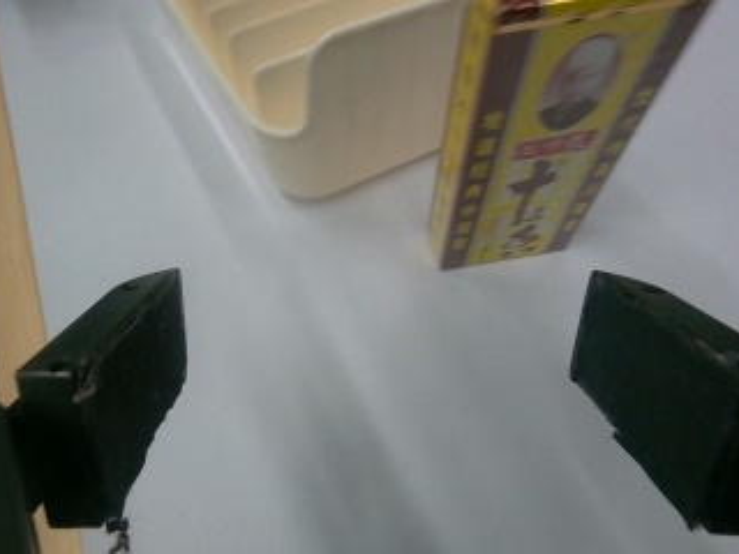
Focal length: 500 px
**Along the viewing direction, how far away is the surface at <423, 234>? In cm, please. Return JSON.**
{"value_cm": 24.0}

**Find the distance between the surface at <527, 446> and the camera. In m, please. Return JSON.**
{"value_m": 0.188}

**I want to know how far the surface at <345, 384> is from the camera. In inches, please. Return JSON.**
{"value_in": 7.9}

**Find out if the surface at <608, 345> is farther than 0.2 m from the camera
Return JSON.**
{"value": false}

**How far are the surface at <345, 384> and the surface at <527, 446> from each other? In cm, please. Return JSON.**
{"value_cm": 7.1}

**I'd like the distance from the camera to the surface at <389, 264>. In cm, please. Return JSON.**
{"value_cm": 23.1}

